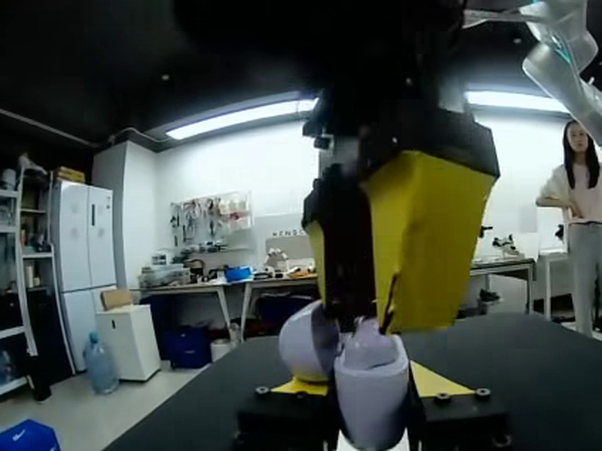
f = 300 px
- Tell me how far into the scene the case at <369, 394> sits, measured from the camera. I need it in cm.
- The camera is 7.3 centimeters from the case at <369, 394>.
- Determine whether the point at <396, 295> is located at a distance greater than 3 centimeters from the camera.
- yes
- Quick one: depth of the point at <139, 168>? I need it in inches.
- I'd estimate 138.9 inches.
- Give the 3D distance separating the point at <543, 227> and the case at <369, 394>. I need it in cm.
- roughly 333.2 centimeters
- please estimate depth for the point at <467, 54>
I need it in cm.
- Somewhere near 252.3 centimeters.
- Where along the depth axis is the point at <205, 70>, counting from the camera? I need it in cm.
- It's about 318.1 centimeters away.
